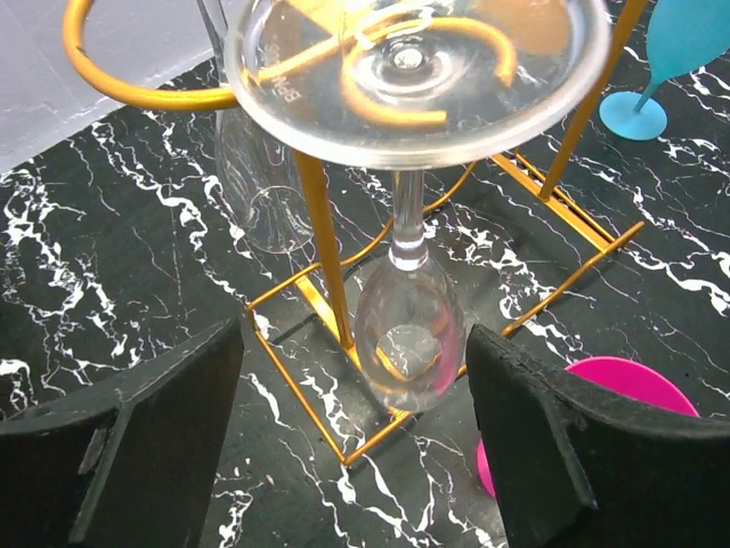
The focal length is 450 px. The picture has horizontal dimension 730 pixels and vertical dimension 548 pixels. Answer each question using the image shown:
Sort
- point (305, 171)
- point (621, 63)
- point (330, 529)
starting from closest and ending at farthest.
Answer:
point (305, 171) → point (330, 529) → point (621, 63)

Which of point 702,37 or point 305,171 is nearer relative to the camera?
point 305,171

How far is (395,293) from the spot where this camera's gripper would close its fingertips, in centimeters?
2.1

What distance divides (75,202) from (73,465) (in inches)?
20.41

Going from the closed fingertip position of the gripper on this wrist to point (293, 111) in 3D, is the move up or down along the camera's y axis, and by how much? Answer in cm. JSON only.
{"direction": "up", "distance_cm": 4.7}

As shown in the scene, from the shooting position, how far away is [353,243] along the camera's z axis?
45.6 centimetres

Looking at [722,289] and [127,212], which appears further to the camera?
[127,212]

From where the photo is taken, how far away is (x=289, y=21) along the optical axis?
0.307 ft

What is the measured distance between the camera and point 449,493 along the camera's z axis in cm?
35.3

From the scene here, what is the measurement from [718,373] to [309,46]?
18.08 inches

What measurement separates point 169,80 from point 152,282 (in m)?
0.291

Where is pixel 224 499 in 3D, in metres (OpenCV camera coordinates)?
(-0.107, 0.179, 0.358)

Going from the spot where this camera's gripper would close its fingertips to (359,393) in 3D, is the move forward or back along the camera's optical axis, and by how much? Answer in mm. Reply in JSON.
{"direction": "forward", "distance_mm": 241}

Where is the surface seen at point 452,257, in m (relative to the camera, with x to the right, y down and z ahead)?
(0.095, -0.019, 0.444)

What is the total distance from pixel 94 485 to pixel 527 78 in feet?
0.315

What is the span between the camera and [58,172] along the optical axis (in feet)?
1.678

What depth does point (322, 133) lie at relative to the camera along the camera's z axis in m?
0.072

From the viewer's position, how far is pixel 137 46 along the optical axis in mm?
540

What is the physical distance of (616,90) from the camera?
1.752ft

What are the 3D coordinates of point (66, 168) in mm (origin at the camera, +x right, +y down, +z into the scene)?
(-337, -126, 515)

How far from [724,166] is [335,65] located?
22.51 inches

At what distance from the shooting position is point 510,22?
0.085m

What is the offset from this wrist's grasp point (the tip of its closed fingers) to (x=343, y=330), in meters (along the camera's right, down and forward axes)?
(-0.008, 0.021, 0.186)

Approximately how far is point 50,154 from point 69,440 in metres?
0.587

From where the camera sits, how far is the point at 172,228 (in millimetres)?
471

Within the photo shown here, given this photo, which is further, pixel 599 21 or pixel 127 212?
pixel 127 212

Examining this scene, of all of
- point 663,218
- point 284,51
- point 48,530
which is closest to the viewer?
point 48,530
